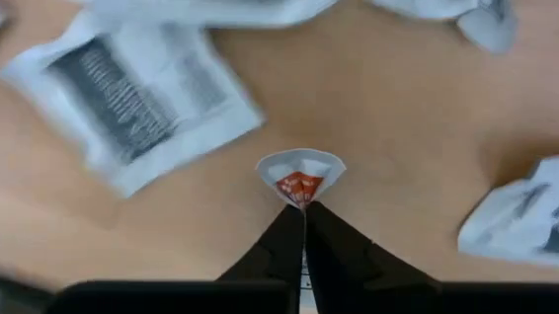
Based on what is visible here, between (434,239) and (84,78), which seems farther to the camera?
(434,239)

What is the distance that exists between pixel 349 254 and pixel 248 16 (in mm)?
62

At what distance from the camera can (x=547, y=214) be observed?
10.8 centimetres

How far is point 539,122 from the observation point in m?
0.10

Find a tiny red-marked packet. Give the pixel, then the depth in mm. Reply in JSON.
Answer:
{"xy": [300, 181], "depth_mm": 106}

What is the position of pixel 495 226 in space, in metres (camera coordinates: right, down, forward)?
(0.076, 0.025, 0.114)

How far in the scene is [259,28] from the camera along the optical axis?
85mm

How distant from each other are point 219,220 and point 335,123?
0.05 m

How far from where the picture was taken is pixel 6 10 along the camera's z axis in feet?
0.28

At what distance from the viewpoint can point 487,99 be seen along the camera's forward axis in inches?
3.68

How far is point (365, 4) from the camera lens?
0.269 feet

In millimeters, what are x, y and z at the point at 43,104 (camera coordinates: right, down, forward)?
(-70, -16, 92)

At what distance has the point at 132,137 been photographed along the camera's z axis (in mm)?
97

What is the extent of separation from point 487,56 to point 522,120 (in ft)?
0.08

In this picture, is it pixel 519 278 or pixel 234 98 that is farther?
pixel 519 278

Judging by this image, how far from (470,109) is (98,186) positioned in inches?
4.87

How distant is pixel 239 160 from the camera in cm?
10.4
